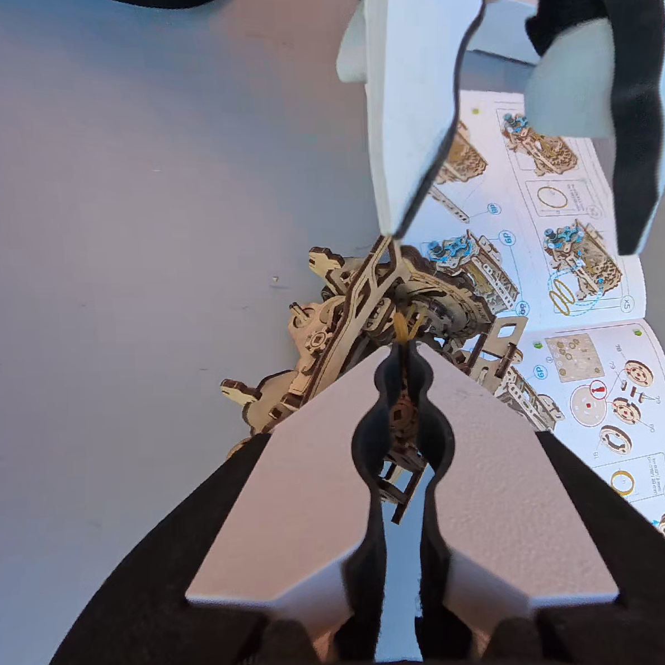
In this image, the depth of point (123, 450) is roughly 0.197 metres.
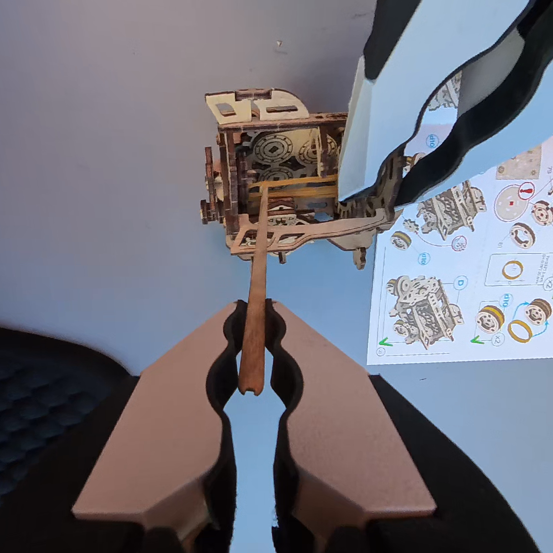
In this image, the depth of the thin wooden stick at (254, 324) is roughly 0.128 metres.
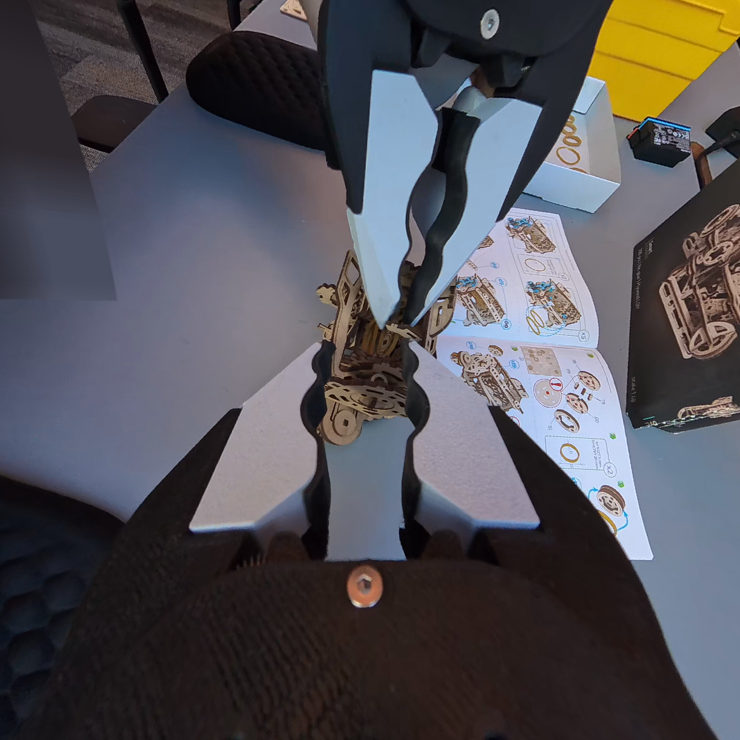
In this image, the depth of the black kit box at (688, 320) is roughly 0.219 metres.
